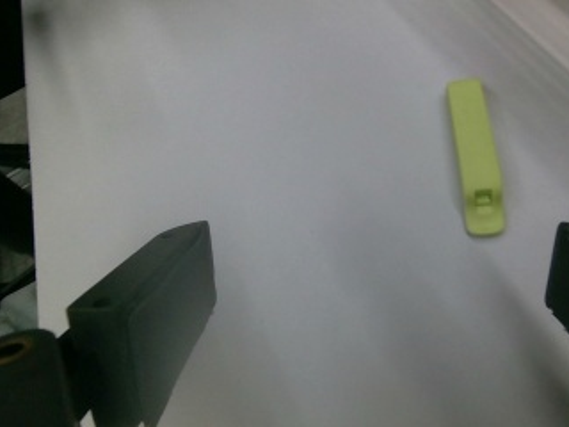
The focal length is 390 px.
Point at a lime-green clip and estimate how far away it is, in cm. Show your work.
Pixel: (477, 155)
Edge pixels: (457, 160), (497, 155)
Apparent span = √((497 - 457)² + (160 - 155)²) = 40 px
Physical span ≈ 1.4 cm
Distance = focal length · physical span / apparent span = 390 · 1.4 / 40 = 13.7 cm
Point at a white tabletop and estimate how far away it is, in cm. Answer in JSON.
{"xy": [262, 178], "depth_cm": 17.0}
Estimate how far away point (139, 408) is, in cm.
6.2
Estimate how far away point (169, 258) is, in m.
0.075
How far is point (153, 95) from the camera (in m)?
0.209
